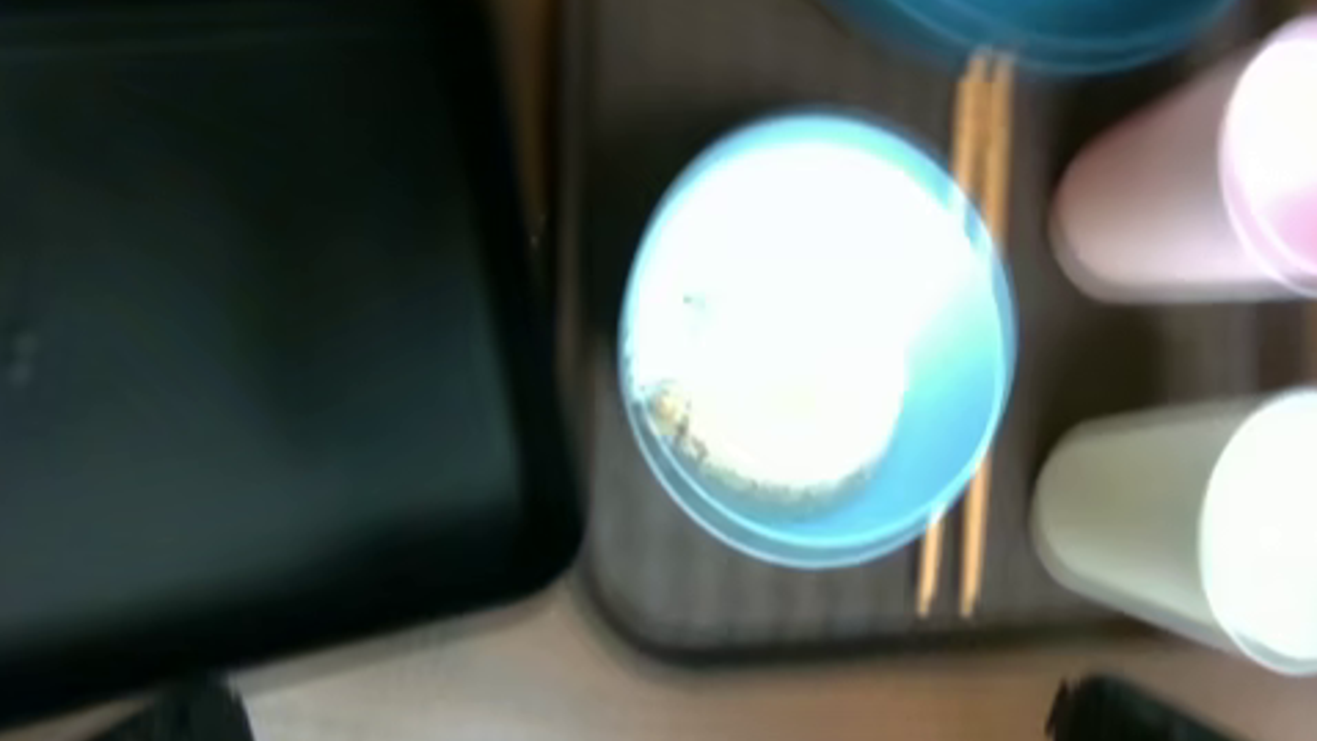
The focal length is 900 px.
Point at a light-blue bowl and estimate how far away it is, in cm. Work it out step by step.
Position in the image: (874, 516)
Edge pixels: (747, 551), (889, 127)
Apparent size = sqrt((889 - 747)^2 + (551 - 127)^2) = 447 px
Real size: about 12.8 cm
Depth = focal length * real size / apparent size = 900 * 12.8 / 447 = 25.8 cm
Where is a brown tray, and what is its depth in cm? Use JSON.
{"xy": [703, 45], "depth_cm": 29.5}
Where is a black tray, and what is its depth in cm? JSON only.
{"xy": [163, 433], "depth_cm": 24.6}
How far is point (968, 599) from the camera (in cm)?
32.0
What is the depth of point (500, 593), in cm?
25.0
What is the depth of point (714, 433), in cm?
27.6
